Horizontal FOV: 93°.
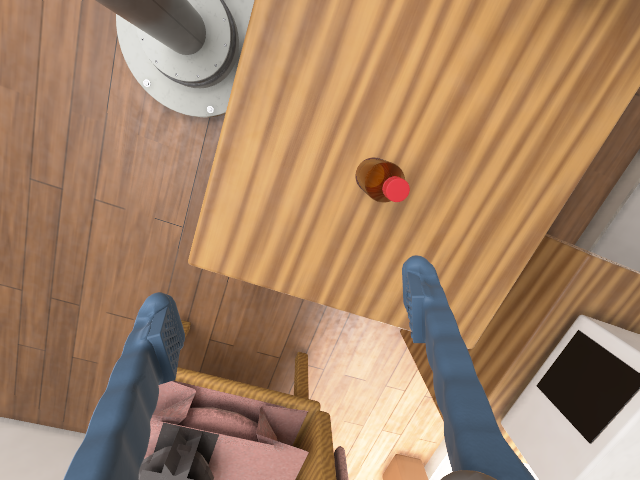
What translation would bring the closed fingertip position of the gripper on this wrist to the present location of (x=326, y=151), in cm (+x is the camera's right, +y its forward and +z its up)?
(2.8, 39.2, 19.9)

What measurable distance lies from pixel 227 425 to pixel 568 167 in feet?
4.370

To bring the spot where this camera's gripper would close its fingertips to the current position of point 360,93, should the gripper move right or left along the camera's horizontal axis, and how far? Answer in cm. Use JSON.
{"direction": "right", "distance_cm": 8.7}

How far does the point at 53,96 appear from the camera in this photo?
119.3cm

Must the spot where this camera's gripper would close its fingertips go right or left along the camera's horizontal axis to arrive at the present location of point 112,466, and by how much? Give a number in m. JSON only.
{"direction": "left", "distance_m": 0.039}

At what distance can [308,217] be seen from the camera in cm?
60.5

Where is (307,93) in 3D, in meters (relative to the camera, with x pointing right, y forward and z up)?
(-0.022, 0.531, 0.258)

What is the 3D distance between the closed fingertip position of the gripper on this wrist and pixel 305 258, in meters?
0.462

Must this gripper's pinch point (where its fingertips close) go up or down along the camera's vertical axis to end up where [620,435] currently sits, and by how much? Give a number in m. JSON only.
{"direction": "down", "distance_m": 0.416}

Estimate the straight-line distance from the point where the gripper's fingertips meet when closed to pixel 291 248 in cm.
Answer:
45.5

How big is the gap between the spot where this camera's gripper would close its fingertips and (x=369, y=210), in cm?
45.9

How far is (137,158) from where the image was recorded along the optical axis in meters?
1.286

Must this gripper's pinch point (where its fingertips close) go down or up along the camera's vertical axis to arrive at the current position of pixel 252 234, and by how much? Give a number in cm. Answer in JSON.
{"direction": "up", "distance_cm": 4.4}

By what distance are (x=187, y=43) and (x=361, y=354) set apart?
1.599 metres

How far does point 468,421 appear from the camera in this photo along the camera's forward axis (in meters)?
0.076

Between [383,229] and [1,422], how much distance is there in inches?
95.01

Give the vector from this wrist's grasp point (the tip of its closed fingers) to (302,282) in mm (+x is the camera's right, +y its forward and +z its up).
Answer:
(-22, 480, -59)

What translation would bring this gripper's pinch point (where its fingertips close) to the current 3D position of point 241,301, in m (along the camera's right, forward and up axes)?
(-0.385, 1.366, -0.280)

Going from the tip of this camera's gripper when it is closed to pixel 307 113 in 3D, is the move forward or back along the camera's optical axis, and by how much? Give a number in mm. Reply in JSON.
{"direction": "forward", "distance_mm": 369}

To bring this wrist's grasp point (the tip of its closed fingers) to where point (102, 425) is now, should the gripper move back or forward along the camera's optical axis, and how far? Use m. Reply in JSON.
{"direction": "back", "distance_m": 0.083}
